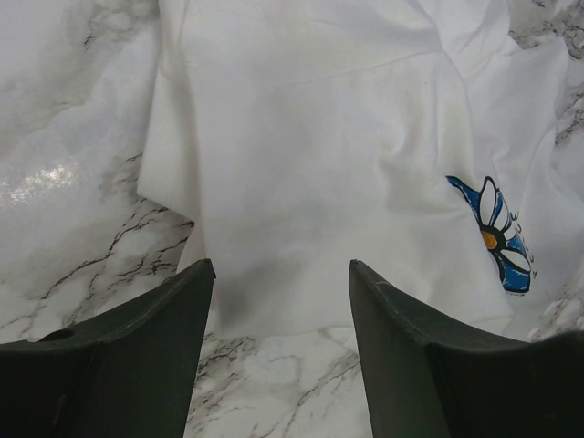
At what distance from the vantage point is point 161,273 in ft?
0.64

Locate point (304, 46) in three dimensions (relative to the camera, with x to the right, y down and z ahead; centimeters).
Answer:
(0.5, -8.6, 17.4)

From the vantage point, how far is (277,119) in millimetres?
172

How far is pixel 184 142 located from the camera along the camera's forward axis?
0.17 meters

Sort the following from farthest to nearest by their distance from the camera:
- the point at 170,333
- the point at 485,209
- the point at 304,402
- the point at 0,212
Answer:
the point at 304,402 → the point at 485,209 → the point at 0,212 → the point at 170,333

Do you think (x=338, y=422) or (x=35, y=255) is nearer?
(x=35, y=255)

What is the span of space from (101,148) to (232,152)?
2.57 inches

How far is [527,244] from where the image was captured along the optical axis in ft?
0.82

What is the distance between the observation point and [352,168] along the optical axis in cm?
18.3

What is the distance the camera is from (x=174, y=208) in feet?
0.58

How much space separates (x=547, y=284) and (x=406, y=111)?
6.71 inches

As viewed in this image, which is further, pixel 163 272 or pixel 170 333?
pixel 163 272

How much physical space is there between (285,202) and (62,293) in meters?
0.12

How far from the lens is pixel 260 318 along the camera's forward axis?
6.82 inches

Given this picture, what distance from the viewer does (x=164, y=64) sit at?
6.61 inches

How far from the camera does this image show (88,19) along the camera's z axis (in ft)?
0.53

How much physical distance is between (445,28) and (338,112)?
0.403ft

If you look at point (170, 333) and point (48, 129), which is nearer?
point (170, 333)

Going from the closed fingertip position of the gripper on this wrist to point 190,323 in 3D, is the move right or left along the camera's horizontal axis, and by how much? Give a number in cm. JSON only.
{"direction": "left", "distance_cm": 2.8}

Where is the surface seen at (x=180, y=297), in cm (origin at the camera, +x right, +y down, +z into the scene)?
(-3.4, 2.2, 10.7)

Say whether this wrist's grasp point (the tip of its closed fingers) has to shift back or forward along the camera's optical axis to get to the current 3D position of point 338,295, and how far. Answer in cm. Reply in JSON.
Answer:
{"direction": "forward", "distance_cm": 4.6}

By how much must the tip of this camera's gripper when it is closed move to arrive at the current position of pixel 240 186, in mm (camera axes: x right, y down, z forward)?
(-19, -36, 17)

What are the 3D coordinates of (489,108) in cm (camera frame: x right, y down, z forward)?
(14.4, -8.5, 26.2)

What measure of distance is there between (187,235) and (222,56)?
0.308ft

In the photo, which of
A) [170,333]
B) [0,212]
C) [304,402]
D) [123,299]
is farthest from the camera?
[304,402]

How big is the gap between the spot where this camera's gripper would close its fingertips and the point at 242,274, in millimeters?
25

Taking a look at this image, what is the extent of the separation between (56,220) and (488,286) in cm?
23.2
